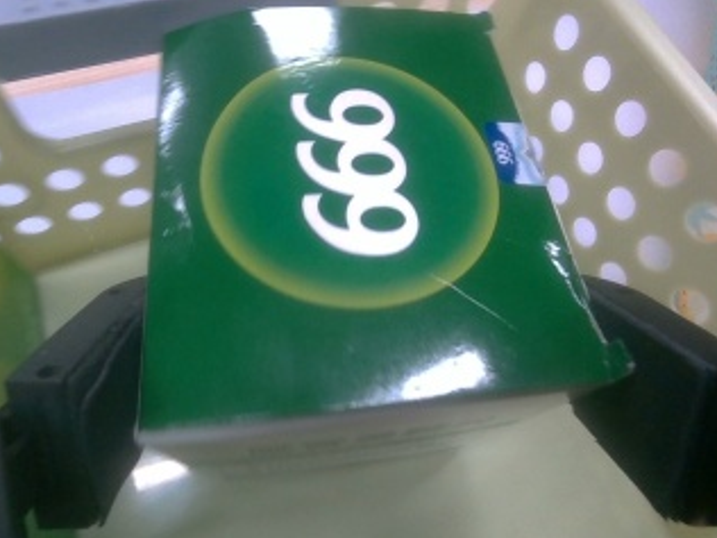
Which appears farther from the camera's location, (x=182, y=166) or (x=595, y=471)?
(x=595, y=471)

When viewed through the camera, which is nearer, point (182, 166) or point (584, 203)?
point (182, 166)

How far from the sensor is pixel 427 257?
0.07 m

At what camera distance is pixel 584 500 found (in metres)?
0.15

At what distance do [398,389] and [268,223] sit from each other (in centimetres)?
3.0

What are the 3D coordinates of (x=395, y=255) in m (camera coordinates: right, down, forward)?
(0.005, -0.002, 0.073)

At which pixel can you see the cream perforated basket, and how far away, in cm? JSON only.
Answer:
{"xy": [627, 144], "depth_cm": 12.7}

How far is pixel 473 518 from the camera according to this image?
14.6cm

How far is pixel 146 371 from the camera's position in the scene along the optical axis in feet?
0.20

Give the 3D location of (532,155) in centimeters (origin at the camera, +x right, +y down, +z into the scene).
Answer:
(2.9, -1.9, 8.4)

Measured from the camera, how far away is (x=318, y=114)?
0.08 metres

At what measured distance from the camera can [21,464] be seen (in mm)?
58

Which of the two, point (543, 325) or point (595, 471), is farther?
point (595, 471)

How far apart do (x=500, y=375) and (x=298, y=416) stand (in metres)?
0.03

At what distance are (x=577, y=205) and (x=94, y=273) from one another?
5.96 inches

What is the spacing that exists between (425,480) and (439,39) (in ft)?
0.39

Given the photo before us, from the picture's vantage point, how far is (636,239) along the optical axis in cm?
13.3

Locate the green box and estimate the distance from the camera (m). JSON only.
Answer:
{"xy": [350, 225], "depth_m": 0.074}

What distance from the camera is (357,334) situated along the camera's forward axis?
2.63 inches
